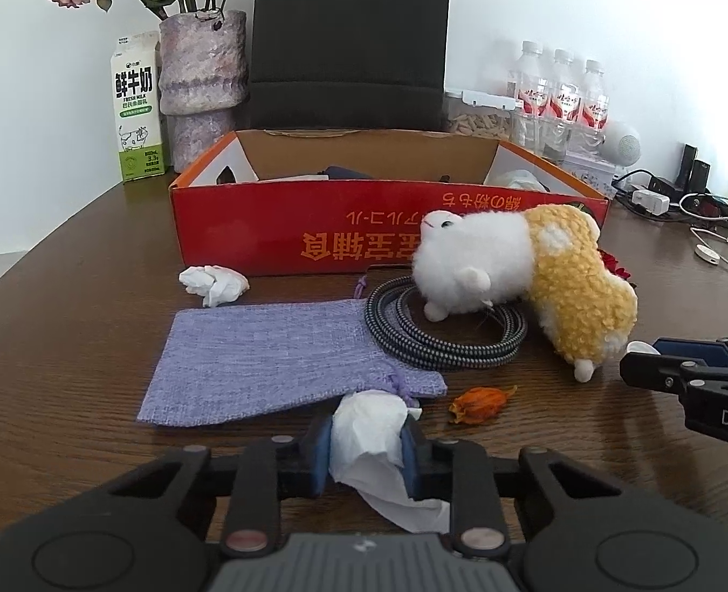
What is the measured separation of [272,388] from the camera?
182 millimetres

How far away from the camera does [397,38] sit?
44.3 centimetres

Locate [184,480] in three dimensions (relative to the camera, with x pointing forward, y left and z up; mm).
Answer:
(74, 39, -39)

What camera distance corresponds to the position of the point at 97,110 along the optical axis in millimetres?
554

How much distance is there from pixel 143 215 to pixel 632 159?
746 mm

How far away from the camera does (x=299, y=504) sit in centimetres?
14.0

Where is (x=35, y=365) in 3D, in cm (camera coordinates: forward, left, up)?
(19.2, 21.2, -4.0)

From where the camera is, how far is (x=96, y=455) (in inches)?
5.80

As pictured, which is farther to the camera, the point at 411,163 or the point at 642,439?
the point at 411,163

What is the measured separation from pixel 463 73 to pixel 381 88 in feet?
0.598

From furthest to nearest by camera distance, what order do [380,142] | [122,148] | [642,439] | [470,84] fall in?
[470,84]
[122,148]
[380,142]
[642,439]

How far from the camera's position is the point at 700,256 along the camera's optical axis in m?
0.400

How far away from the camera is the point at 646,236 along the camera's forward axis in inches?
16.88

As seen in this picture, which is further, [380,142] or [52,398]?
[380,142]

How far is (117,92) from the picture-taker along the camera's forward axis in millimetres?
458

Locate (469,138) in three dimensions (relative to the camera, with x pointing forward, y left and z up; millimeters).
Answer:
(458, -129, 195)

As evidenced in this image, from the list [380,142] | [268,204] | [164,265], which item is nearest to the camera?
[268,204]

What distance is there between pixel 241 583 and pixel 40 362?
242 mm

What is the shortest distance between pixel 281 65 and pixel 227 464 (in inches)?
20.12

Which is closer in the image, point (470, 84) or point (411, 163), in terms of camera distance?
point (411, 163)

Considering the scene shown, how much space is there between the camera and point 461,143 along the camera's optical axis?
18.15 inches

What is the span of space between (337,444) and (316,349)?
0.294 feet

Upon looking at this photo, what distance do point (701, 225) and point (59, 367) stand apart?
2.850ft
